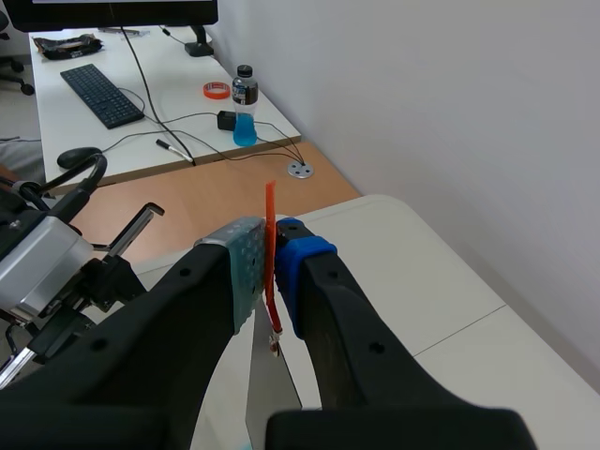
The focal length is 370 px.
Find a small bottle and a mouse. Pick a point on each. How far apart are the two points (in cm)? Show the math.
Small bottle: pixel (245, 89), depth ~ 93.6 cm
Mouse: pixel (71, 157), depth ~ 90.5 cm
Offset across the image ~ 46.4 cm
Depth offset = 93.6 - 90.5 = 3.1 cm
Total distance = sqrt(offset across the image**2 + depth offset**2) = sqrt(46.4**2 + 3.1**2) = 46.5 cm
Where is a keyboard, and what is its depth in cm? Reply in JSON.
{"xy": [103, 97], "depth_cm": 112.5}
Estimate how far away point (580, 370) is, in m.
0.589
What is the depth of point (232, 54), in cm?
144.9
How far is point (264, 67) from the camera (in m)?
1.243
